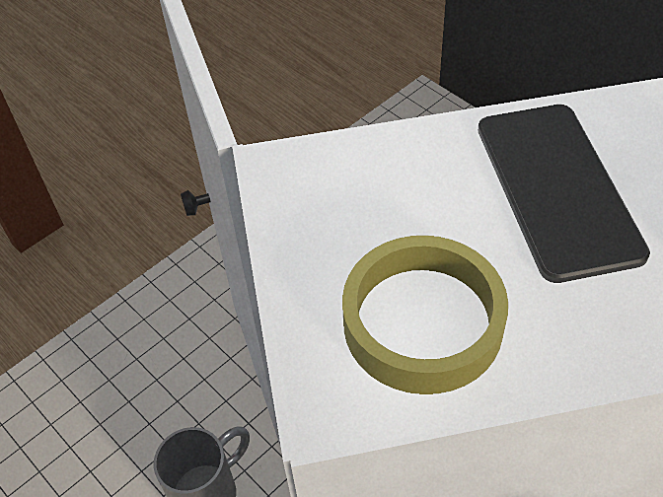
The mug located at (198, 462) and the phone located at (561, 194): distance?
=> about 59.3 centimeters
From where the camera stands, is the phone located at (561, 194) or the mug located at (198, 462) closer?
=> the phone
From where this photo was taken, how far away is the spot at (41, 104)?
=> about 274.9 centimeters
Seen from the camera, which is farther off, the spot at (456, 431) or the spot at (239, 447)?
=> the spot at (239, 447)
